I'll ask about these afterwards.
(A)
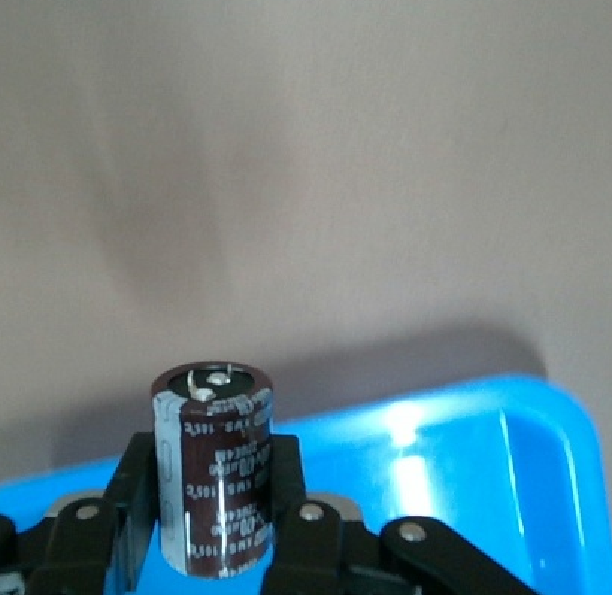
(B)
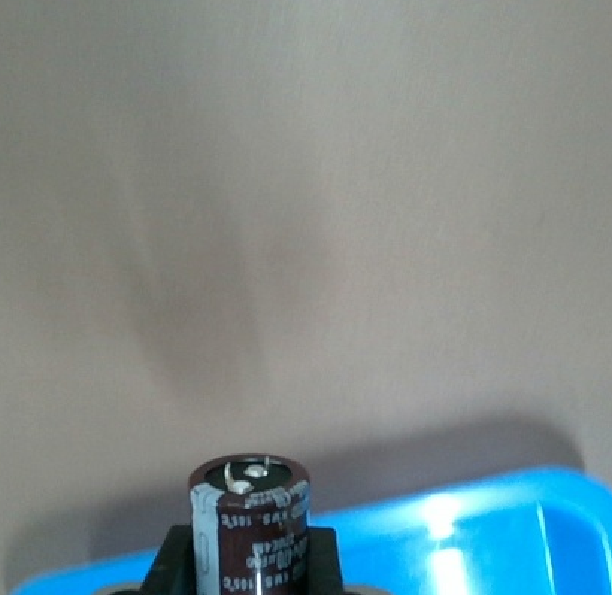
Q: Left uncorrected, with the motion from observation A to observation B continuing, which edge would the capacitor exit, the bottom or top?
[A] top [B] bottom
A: B
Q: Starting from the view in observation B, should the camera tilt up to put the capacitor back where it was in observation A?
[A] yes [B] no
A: B
